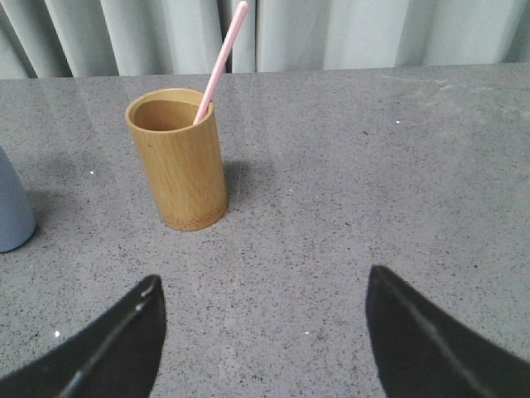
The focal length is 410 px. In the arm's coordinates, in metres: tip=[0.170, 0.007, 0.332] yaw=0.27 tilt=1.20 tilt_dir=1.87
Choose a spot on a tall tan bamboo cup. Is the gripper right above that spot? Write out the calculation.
Tall tan bamboo cup: at (179, 152)
Spot straight below the gripper: below the picture
Offset right in the picture ≈ -0.088 m
Offset up in the picture ≈ 0.229 m
Picture right, in the arm's axes = (cos(yaw), sin(yaw)) = (cos(0.27), sin(0.27)) = (0.964, 0.267)
Picture up, in the arm's axes = (-sin(yaw), cos(yaw)) = (-0.267, 0.964)
Move = offset right * picture right + offset up * picture up = -0.088 * (0.964, 0.267) + 0.229 * (-0.267, 0.964) = (-0.146, 0.197) m
Target = tip + move = (0.170, 0.007) + (-0.146, 0.197) = (0.024, 0.204) m
Length of the move = sqrt((-0.146)^2 + 0.197^2) = 0.245 m
Lined up (within 0.02 m)? 0.245 >= 0.02, so no
